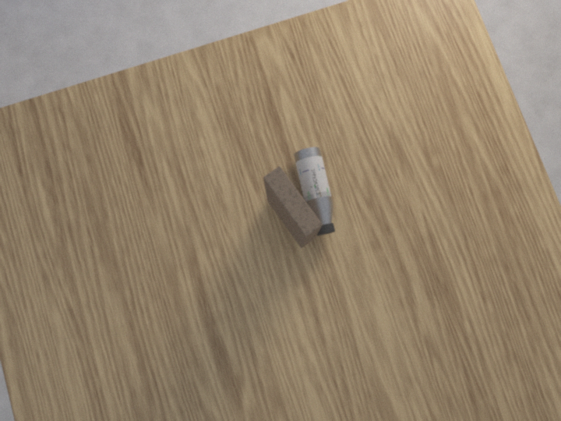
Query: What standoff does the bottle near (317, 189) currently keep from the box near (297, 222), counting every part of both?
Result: 0.4 centimeters
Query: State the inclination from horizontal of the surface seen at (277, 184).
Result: 0°
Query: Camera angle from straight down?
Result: 9°
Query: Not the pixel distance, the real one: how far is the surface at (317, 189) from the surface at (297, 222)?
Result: 15.6 centimeters
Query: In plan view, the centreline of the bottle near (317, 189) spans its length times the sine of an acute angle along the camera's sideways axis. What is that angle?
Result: 11°
